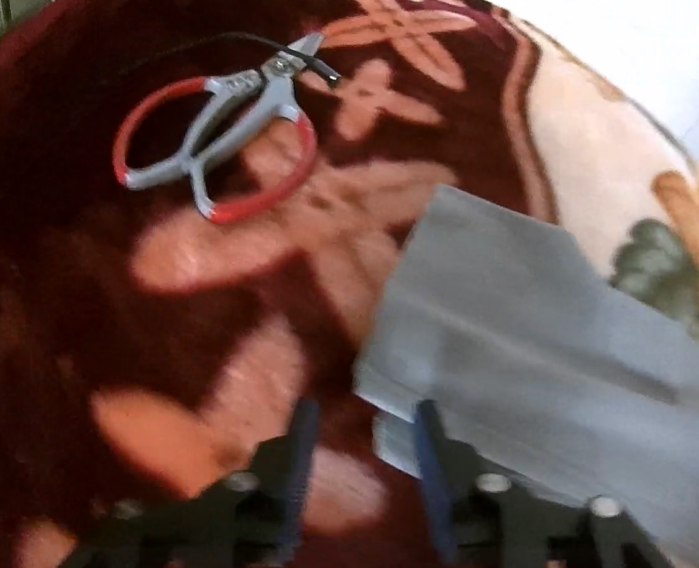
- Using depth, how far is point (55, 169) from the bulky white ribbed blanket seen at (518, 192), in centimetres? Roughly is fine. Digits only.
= Not visible.
